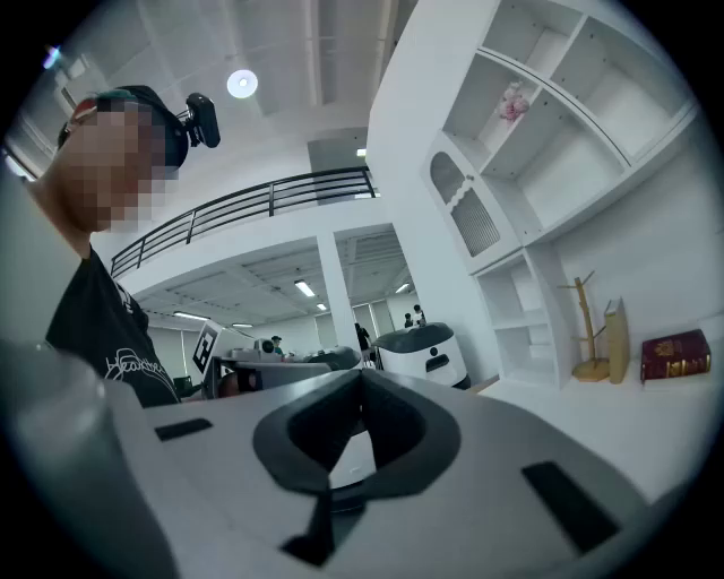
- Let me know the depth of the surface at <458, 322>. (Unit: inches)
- It's roughly 48.1 in from the lens.
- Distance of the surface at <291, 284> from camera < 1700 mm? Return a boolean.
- False
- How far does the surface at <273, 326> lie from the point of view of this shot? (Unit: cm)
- 542.6 cm.
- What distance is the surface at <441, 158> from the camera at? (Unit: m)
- Roughly 0.653 m from the viewpoint.
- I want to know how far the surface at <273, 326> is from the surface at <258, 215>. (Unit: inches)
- Looks like 166.3 in.
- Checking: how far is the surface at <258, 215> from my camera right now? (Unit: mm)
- Approximately 2326 mm.
